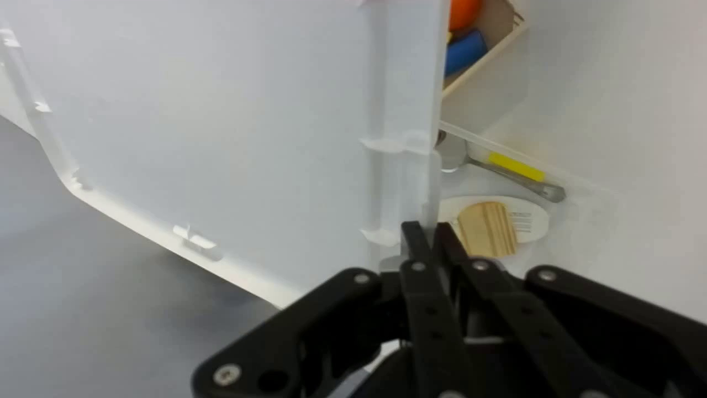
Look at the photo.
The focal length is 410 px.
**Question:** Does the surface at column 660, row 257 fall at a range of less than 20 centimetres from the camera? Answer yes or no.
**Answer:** no

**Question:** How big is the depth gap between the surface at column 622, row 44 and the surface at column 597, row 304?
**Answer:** 30 centimetres

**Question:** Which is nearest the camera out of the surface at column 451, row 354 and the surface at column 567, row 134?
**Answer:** the surface at column 451, row 354

